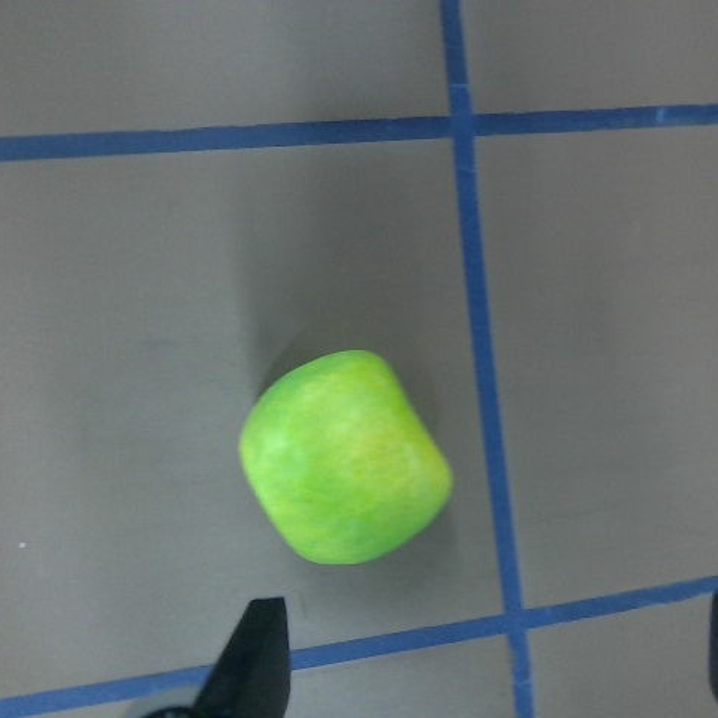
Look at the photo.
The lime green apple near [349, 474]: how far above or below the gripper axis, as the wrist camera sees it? 0.007 m up.
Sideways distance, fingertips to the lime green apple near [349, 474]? 0.046 m left.
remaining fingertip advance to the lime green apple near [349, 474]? 0.087 m.
